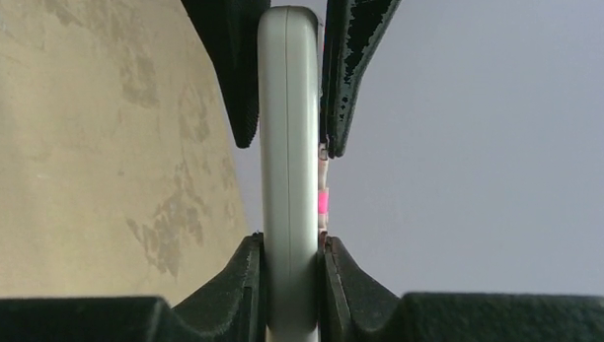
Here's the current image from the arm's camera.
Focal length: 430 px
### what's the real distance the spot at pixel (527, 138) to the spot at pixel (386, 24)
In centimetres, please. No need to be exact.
Roughly 68 centimetres.

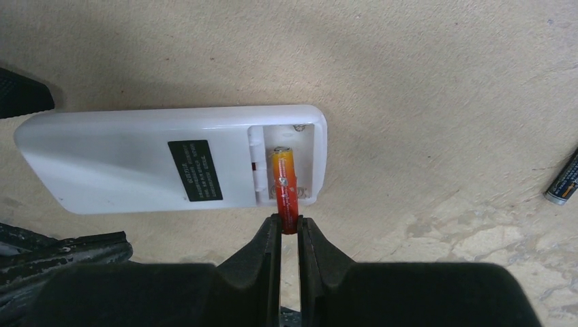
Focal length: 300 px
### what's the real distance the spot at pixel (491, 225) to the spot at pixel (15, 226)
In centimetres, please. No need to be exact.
Roughly 29 centimetres.

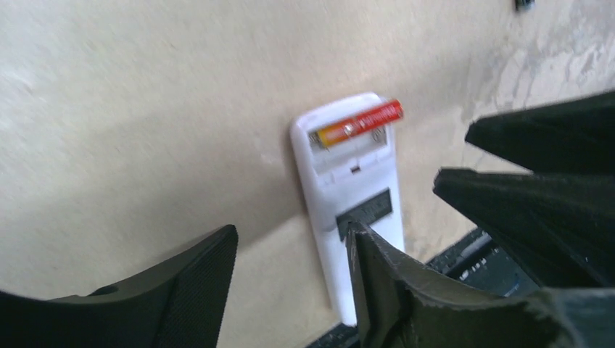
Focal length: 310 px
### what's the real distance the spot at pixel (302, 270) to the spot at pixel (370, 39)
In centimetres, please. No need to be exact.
Roughly 13 centimetres.

